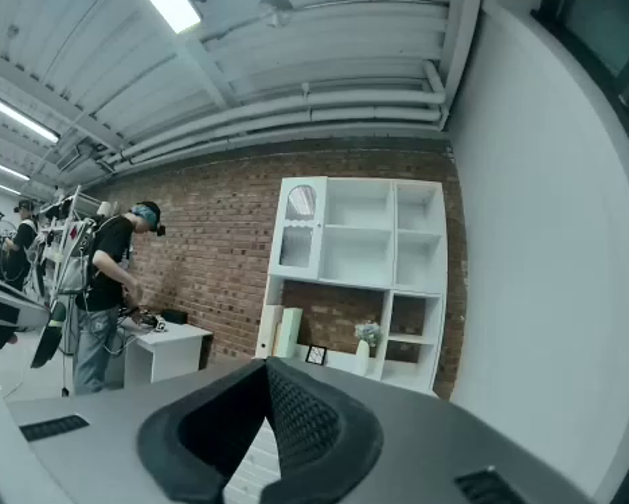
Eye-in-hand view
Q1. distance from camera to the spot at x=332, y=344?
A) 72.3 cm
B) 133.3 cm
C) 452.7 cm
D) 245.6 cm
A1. B) 133.3 cm

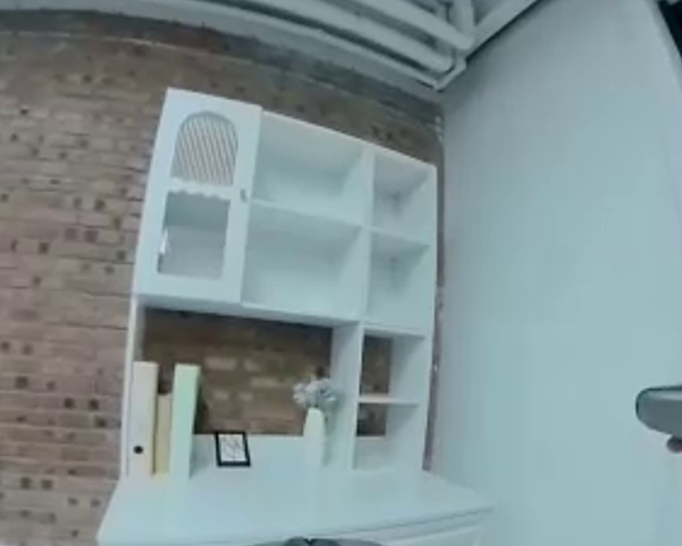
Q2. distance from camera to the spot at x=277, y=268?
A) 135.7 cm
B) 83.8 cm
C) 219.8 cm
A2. A) 135.7 cm

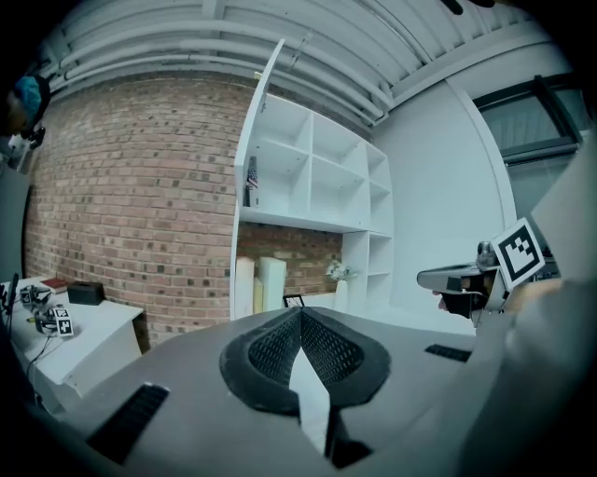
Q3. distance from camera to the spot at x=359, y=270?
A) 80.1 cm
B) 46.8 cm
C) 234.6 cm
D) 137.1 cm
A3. A) 80.1 cm

